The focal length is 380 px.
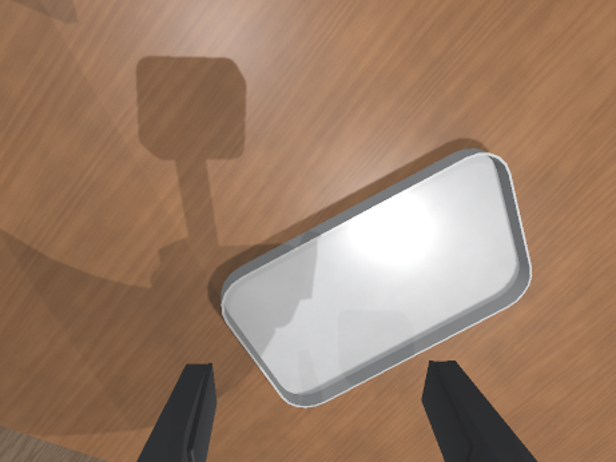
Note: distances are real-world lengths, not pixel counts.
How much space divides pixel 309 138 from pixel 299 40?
2.64 inches

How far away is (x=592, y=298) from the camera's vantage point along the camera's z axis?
1.411ft

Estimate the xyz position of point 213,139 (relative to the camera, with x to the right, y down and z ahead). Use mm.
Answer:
(-69, -67, 272)

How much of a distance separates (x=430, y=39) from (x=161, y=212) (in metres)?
0.237

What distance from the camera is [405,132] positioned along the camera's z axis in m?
0.304

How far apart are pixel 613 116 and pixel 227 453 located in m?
0.488

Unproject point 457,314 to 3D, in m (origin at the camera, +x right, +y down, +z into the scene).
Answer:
(0.149, 0.083, 0.391)

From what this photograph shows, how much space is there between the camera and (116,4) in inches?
8.95

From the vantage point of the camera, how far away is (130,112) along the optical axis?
0.253m

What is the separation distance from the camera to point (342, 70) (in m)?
0.274

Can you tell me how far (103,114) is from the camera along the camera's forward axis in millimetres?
249

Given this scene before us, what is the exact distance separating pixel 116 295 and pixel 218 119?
6.50 inches

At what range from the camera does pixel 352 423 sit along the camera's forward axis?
1.402 feet

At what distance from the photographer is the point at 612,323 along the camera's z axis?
0.455m
